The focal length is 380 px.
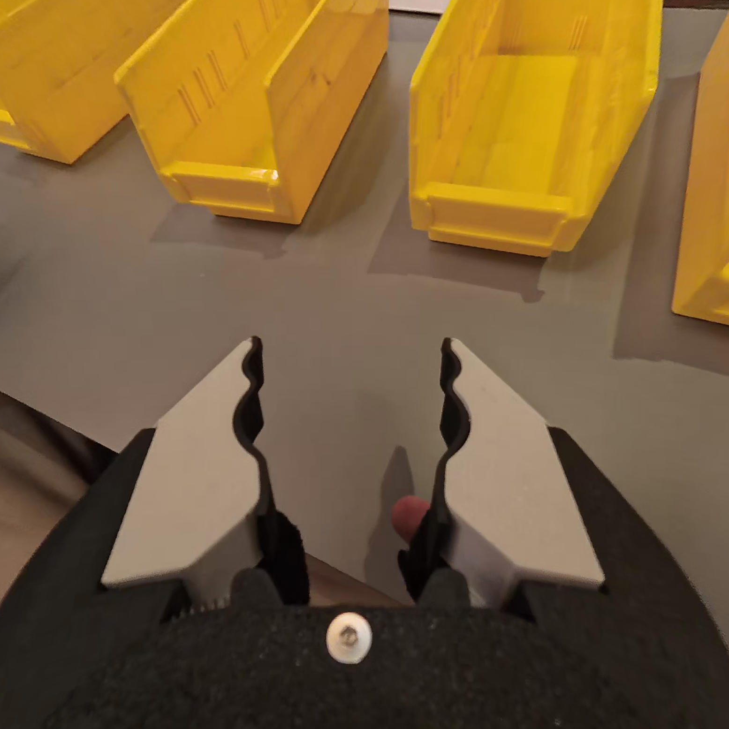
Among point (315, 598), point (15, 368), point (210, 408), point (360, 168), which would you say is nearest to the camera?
point (210, 408)

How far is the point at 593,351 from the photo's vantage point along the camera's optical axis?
222 mm

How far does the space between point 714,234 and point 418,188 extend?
0.154 meters

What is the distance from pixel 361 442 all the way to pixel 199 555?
0.152 metres

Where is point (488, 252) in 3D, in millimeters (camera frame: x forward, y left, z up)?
(267, -87, 77)

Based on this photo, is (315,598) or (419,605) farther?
(315,598)

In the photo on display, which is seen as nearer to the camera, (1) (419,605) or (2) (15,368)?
(1) (419,605)

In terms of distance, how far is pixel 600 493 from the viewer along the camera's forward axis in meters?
0.074

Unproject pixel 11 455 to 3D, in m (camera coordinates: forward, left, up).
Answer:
(0.286, 0.273, -0.071)

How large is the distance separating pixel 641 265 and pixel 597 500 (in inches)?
9.31

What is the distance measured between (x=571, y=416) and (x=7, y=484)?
389 mm

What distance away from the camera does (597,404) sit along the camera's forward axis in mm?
207

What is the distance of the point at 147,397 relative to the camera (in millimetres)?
240

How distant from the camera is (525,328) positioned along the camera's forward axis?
0.235 m

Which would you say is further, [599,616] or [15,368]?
[15,368]

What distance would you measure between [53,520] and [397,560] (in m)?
0.257

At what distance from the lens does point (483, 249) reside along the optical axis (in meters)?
0.268

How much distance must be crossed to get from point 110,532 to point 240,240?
27.3 cm

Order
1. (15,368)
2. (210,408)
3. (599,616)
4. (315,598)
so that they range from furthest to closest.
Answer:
(15,368) → (315,598) → (210,408) → (599,616)

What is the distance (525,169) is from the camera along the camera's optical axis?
0.300 m

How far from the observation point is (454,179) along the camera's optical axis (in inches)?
11.95

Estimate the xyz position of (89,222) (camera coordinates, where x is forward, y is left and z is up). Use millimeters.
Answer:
(333, 241, 125)

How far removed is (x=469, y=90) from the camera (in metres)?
0.297
